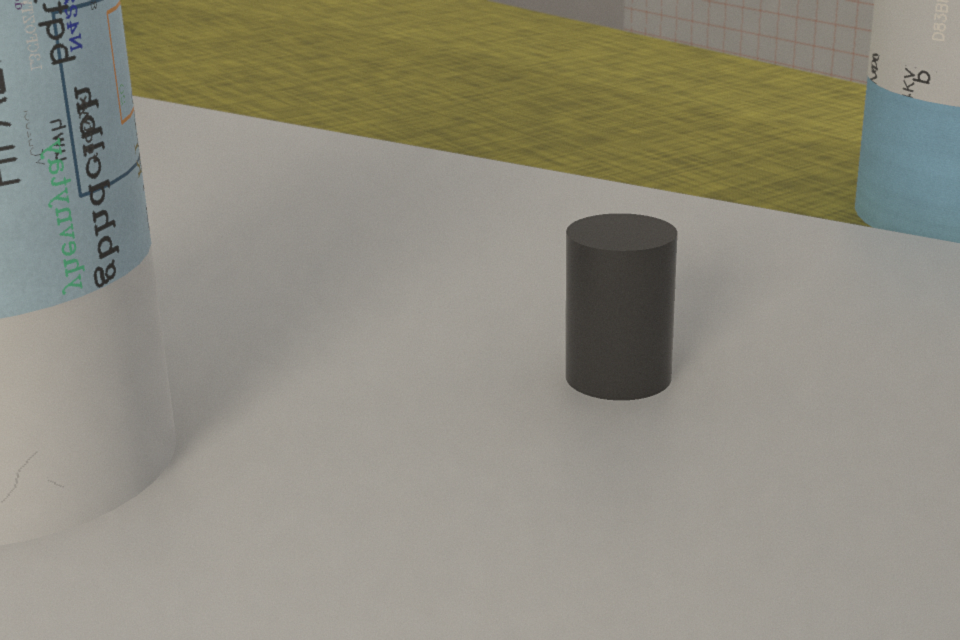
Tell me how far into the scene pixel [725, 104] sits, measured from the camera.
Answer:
It's 0.51 m away.
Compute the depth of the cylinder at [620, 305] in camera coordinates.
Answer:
0.25 m.
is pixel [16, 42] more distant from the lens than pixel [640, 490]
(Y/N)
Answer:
N.
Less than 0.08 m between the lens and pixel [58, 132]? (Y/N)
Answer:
N.
